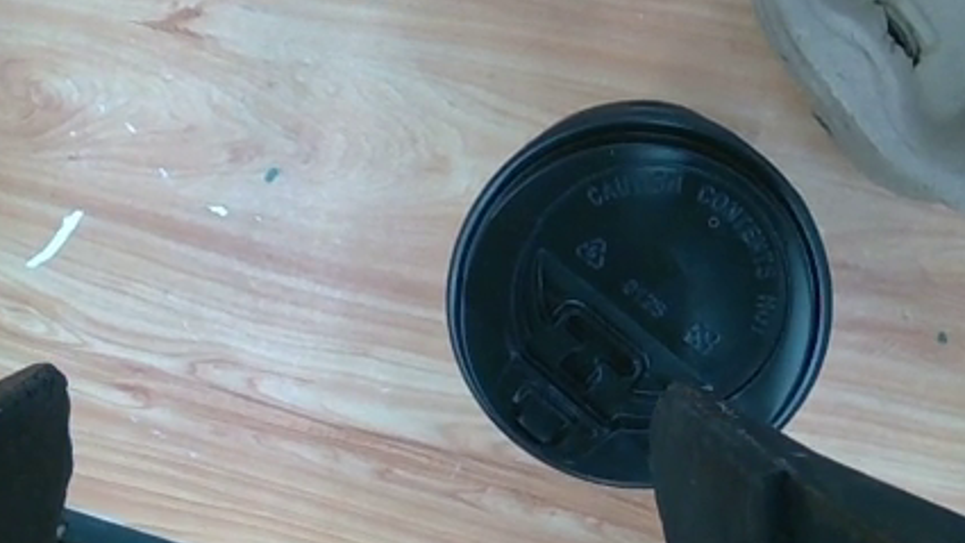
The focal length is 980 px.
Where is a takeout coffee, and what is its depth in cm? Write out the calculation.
Location: (641, 294)
Endpoints: (459, 369), (807, 212)
Size in pixels = sqrt((807 - 459)^2 + (369 - 212)^2) = 382 px
Real size ≈ 8.6 cm
Distance from the camera = focal length * real size / size in pixels = 980 * 8.6 / 382 = 22.1 cm
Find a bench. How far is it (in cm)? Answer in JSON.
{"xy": [12, 73], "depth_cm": 37.9}
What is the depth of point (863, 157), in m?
0.252
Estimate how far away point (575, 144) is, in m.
0.220
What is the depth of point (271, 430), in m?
0.377
